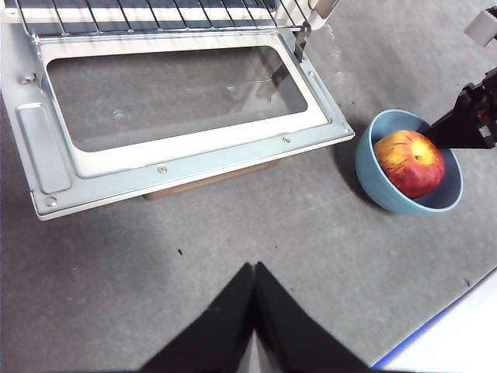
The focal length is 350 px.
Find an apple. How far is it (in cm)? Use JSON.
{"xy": [409, 159], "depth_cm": 35.1}
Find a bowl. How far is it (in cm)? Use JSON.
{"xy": [444, 197], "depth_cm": 37.0}
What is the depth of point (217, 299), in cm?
9.5
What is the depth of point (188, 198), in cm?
31.2
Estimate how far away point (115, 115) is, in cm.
32.0
